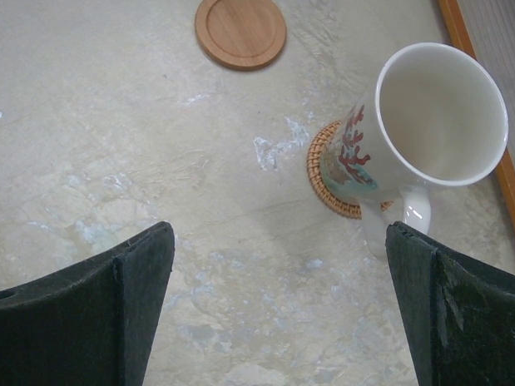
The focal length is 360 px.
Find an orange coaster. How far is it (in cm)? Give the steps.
Location: (241, 27)
Endpoints: (195, 29), (285, 29)
Size in the image = 285 - 195 = 90 px
Physical size ≈ 8.9 cm
Distance = focal length * physical size / size in the image = 360 * 8.9 / 90 = 35.6 cm
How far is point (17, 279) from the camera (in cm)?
27.9
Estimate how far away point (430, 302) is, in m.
0.106
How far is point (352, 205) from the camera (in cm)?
34.5
